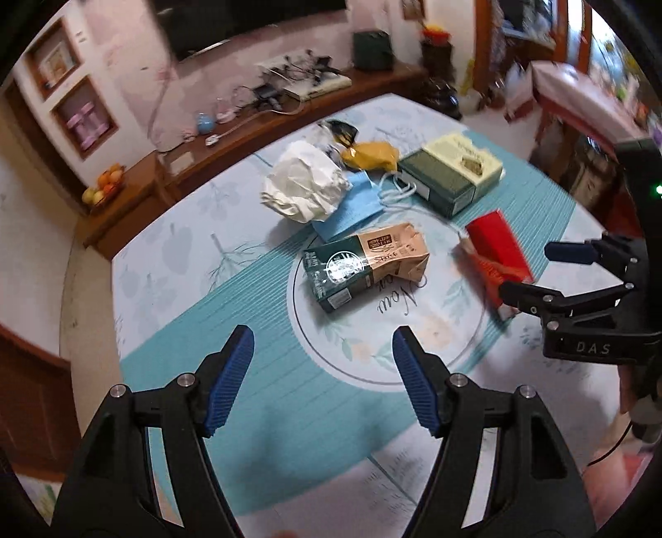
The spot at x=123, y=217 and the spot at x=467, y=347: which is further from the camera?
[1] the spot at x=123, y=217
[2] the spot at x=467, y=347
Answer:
[1] the spot at x=123, y=217
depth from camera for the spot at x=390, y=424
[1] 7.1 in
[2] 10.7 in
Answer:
[1] 7.1 in
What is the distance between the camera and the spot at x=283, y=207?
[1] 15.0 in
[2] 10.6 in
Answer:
[2] 10.6 in
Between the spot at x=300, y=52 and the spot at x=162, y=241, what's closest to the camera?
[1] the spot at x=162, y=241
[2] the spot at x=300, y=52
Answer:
[1] the spot at x=162, y=241
